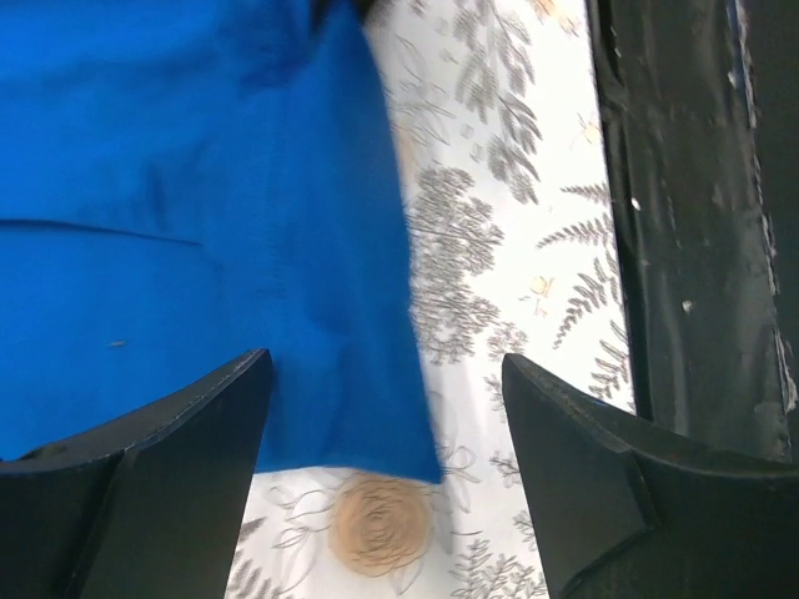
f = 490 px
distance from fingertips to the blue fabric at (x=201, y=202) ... 9.6 cm.
